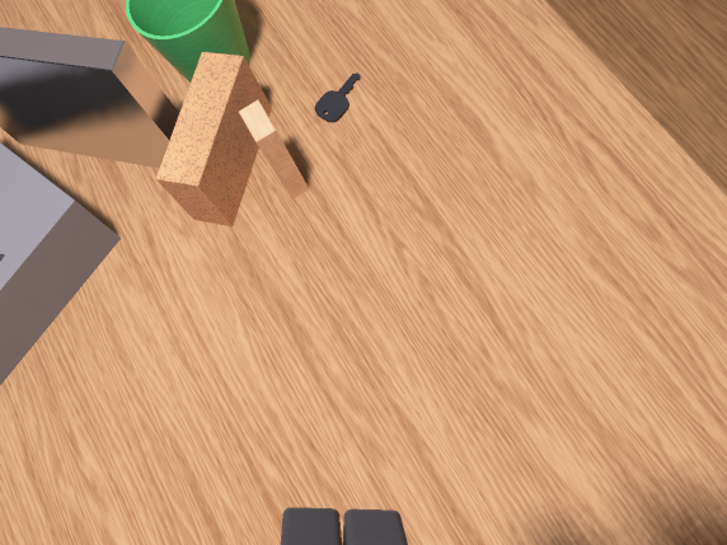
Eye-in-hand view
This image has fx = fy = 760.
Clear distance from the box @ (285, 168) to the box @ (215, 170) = 2.2 centimeters
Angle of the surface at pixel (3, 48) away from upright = 89°
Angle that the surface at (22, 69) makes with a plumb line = 0°
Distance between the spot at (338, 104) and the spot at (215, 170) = 12.6 centimeters
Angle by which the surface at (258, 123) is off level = 0°
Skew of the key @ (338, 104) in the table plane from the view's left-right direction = 51°
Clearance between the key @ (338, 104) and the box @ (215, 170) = 3.9 centimeters
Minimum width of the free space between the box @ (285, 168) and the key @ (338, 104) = 4.4 centimeters
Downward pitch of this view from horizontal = 66°
